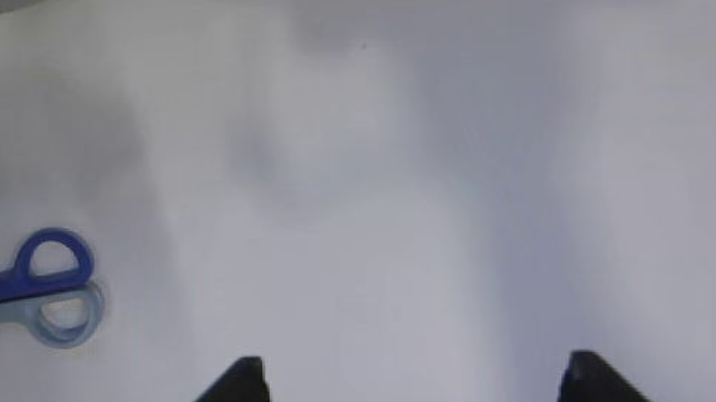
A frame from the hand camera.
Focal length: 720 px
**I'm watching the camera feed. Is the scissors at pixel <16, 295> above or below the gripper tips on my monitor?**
above

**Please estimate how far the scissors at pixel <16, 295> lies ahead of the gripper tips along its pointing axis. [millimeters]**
186 mm

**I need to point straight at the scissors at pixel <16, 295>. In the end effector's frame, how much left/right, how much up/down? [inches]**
6.7 in to the left and 3.5 in down

